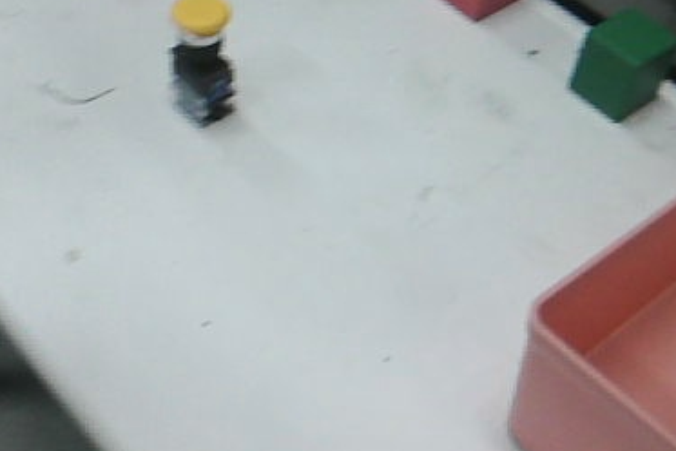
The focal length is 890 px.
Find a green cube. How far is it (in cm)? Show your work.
Location: (627, 49)
Edge pixels: (584, 41), (659, 84)
Apparent span = sqrt((659 - 584)^2 + (84 - 41)^2) = 86 px
Real span ≈ 6.2 cm
Distance = focal length * real span / apparent span = 890 * 6.2 / 86 = 64.2 cm
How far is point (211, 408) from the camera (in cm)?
47.8
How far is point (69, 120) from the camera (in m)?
0.597
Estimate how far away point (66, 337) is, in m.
0.496
